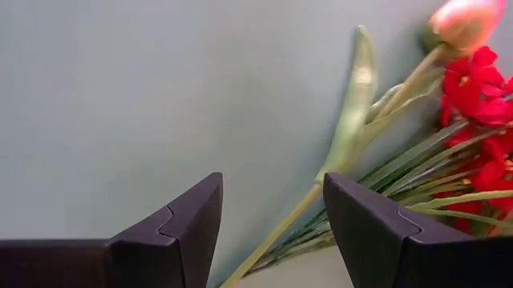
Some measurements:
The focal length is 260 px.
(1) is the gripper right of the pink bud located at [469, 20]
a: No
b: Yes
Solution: a
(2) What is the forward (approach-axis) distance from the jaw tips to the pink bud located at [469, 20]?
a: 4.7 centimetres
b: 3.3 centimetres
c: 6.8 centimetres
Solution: c
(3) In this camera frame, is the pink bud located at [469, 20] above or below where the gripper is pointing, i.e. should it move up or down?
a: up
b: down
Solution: a
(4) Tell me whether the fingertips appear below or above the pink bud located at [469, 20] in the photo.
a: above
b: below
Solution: b
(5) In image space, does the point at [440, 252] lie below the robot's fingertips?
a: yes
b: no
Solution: a
